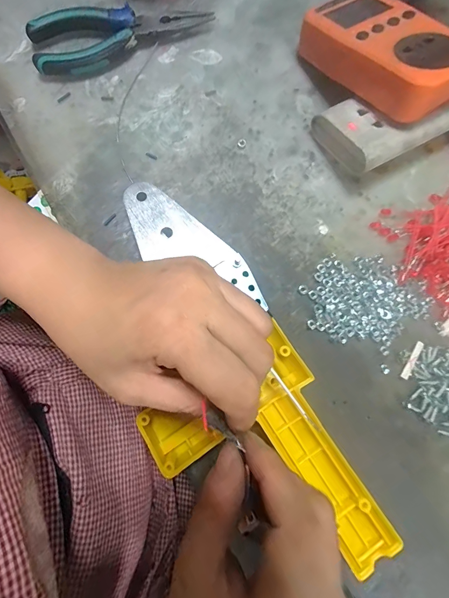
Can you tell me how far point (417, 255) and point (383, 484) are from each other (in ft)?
0.566

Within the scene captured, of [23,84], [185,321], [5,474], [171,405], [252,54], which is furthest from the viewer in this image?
[252,54]

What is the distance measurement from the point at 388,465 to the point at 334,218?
7.46 inches

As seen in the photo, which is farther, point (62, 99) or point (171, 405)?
point (62, 99)

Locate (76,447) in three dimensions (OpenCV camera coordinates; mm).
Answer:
(-138, 131, 296)

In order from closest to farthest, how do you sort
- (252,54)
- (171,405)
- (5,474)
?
(171,405) < (5,474) < (252,54)

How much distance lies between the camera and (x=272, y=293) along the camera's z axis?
0.259 metres

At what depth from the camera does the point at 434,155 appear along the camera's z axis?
0.285 meters

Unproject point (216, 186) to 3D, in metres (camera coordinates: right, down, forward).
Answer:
(-0.009, -0.097, 0.256)

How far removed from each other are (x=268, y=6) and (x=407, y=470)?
40.5 centimetres

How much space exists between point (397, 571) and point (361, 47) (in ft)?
1.214

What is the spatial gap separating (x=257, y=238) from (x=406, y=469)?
7.86 inches

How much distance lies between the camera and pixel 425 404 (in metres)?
0.270

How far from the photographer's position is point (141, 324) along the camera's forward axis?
0.419 ft

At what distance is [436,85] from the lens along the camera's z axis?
20.6cm

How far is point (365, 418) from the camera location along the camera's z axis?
0.266 m

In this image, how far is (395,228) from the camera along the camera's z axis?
0.898ft

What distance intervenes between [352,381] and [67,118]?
0.315 meters

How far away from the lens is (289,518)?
5.58 inches

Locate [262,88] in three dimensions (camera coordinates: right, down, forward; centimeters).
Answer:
(3.3, -19.2, 26.6)

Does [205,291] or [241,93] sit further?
[241,93]

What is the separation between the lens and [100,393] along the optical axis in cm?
33.6

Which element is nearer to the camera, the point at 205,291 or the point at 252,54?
the point at 205,291
